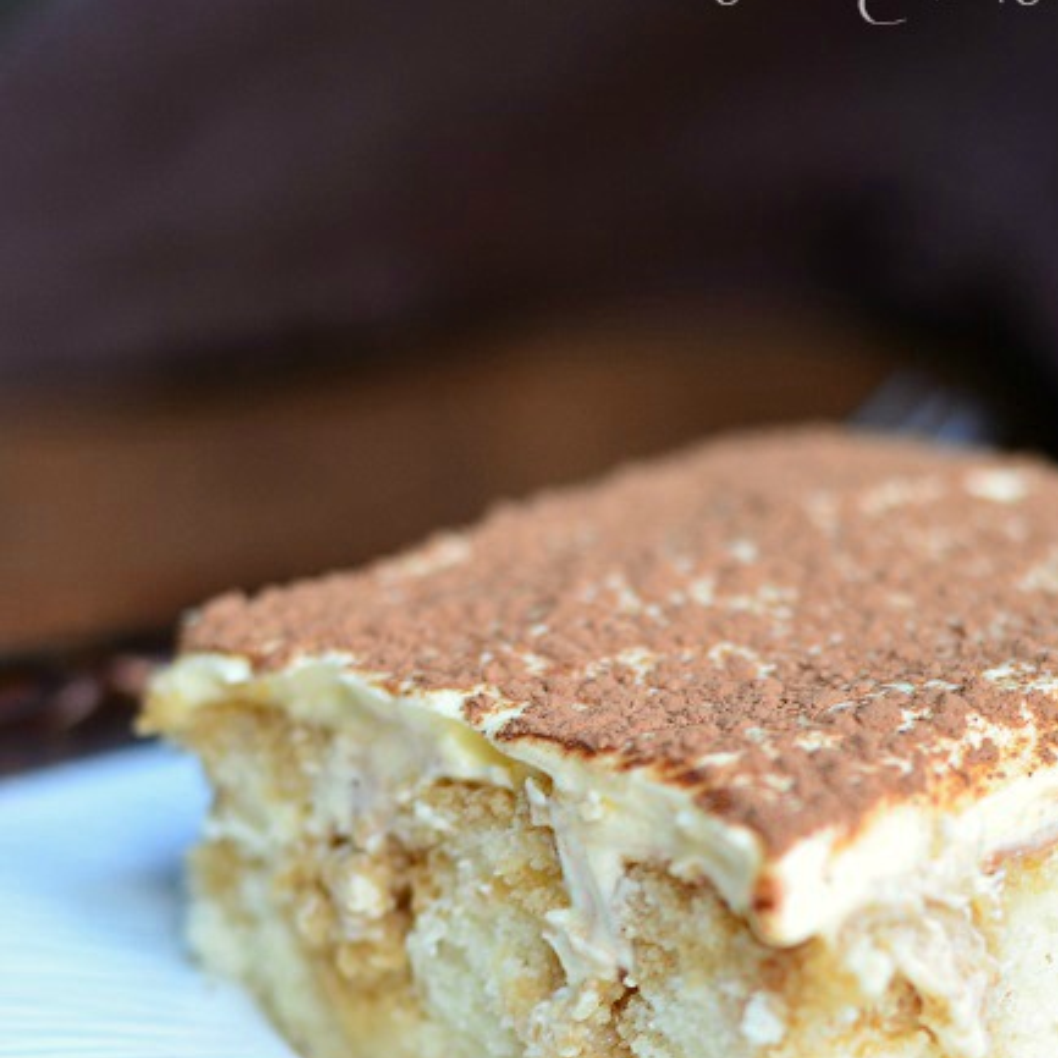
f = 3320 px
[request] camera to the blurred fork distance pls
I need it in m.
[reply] 0.538 m
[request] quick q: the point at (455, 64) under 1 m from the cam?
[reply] yes
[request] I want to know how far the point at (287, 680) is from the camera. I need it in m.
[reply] 0.388 m
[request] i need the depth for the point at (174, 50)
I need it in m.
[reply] 0.567 m
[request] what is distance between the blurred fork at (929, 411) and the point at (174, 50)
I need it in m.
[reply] 0.145 m
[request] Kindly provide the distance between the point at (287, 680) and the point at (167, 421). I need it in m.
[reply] 0.235 m
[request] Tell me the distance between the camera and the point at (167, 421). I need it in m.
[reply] 0.612 m
